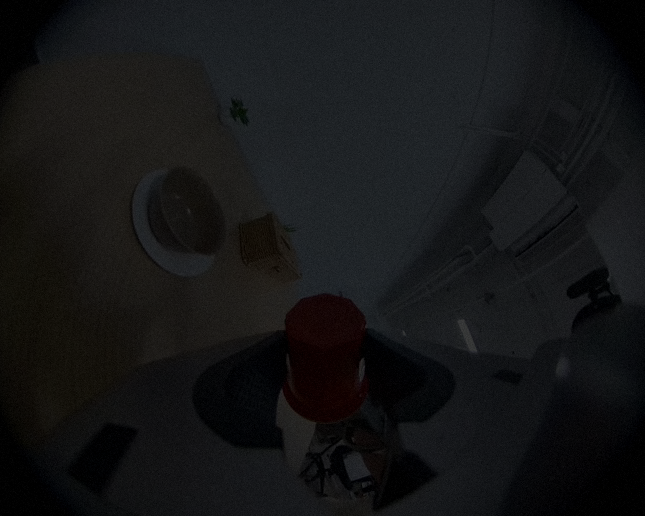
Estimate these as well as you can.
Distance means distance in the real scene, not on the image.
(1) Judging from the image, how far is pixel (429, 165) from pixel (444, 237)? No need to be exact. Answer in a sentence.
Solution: Taking depth into account, pixel (429, 165) and pixel (444, 237) are 172 cm apart.
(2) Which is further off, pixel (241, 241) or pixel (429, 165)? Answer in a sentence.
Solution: Comparing pixel (241, 241) with pixel (429, 165), the object at greater depth is pixel (429, 165).
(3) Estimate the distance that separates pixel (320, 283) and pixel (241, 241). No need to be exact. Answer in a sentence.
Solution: The real-world distance between pixel (320, 283) and pixel (241, 241) is approximately 191 cm.
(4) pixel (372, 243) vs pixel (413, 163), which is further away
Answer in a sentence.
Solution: Checking pixel (372, 243) against pixel (413, 163), the farther from the camera turns out to be pixel (372, 243).
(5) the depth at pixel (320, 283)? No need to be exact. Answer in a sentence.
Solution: From where the picture was taken, pixel (320, 283) is about 222 cm away.
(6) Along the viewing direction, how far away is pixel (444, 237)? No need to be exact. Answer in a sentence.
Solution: The estimated depth of pixel (444, 237) from the camera is 212 cm.
